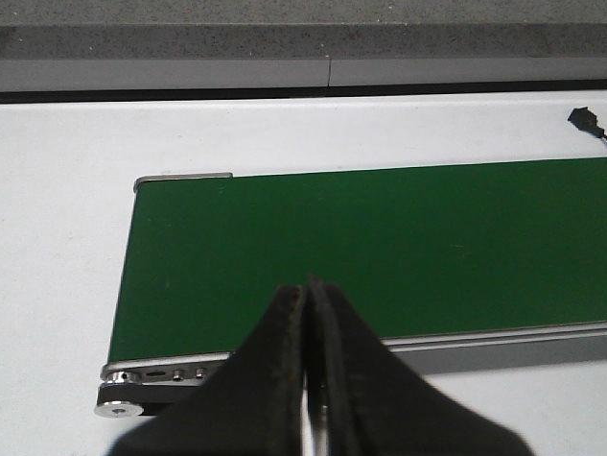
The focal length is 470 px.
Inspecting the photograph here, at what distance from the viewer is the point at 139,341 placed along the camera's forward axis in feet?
1.00

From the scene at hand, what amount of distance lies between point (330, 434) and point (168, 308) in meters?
0.26

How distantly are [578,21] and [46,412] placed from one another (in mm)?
610

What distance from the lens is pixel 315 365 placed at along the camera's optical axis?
0.11 m

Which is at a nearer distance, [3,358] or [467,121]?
[3,358]

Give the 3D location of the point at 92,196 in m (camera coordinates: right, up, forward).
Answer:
(-0.205, 0.031, 0.458)

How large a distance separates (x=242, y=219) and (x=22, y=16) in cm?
32.8

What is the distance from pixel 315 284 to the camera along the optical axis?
0.394 ft

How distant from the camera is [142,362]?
0.29 metres

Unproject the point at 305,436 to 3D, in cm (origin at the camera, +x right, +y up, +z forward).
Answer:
(0.1, -9.7, 22.5)

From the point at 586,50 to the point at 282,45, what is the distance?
34.2 cm

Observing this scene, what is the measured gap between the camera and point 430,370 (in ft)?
1.19

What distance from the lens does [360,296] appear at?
328 millimetres

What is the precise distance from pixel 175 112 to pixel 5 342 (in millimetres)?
286

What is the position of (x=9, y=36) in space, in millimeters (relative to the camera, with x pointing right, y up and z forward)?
(-297, 193, 469)

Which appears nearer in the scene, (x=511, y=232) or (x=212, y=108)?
(x=511, y=232)

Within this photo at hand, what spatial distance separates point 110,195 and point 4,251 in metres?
0.10

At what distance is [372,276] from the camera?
1.105 feet

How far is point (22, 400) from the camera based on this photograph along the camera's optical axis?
0.35 m

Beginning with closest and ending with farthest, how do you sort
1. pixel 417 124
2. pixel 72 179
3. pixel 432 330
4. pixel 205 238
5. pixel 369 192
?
pixel 432 330, pixel 205 238, pixel 369 192, pixel 72 179, pixel 417 124

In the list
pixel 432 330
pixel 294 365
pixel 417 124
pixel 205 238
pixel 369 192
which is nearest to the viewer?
pixel 294 365

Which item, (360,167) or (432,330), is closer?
(432,330)

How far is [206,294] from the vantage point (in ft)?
1.07
